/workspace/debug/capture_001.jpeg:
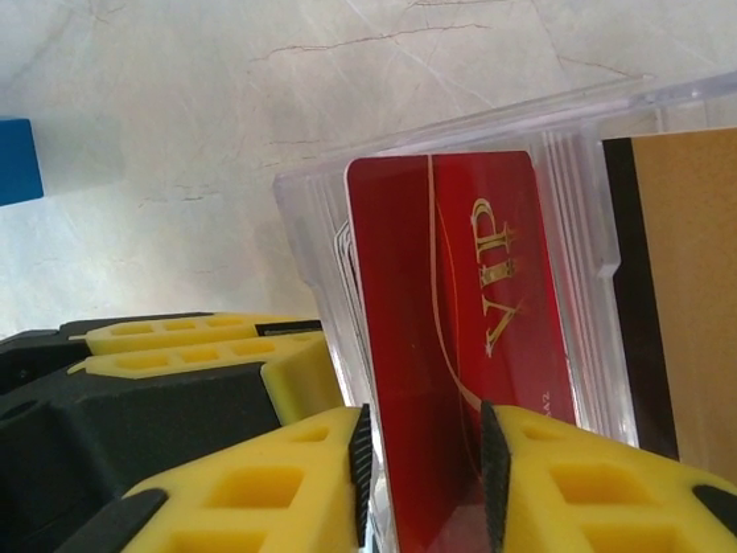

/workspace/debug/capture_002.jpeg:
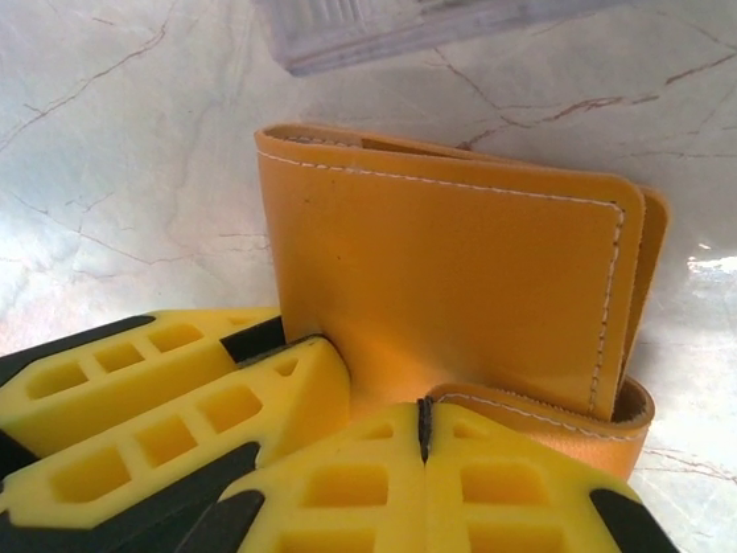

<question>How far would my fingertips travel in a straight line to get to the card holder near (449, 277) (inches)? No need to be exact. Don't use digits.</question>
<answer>one inch</answer>
